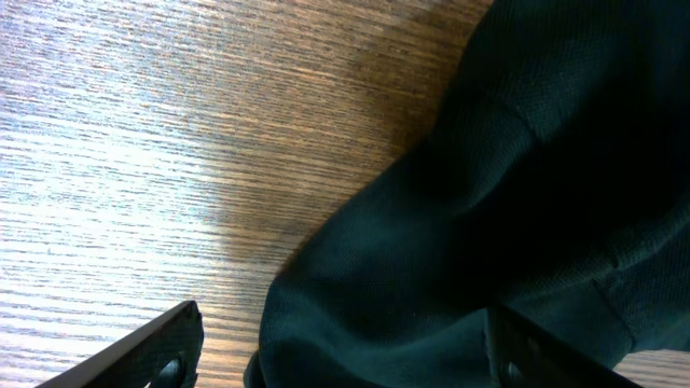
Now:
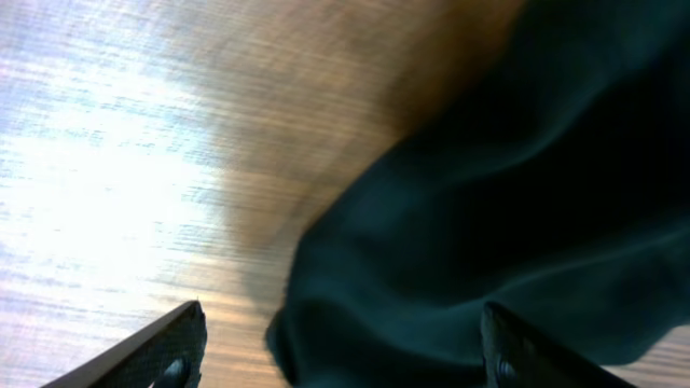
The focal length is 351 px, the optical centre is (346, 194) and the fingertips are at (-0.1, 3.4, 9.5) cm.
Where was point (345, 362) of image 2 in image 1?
out of view
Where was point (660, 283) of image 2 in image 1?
[607, 314]
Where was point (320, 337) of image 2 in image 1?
[297, 376]
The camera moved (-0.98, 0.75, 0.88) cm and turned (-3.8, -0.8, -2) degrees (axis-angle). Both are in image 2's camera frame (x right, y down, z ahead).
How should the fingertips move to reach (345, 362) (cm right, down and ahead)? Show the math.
Same point in image 1: out of view, so can't triangulate
Depth: about 12.8 cm
Right of the camera = (x - centre x) * depth / focal length = (345 - 346) * 12.8 / 351 = 0.0 cm
Down from the camera = (y - centre y) * depth / focal length = (362 - 194) * 12.8 / 351 = 6.1 cm
Offset = (right, down, depth) - fingertips = (0.0, 6.1, 12.8) - (-0.1, 3.4, 9.5) = (0.1, 2.7, 3.3) cm
Between the fingers? no
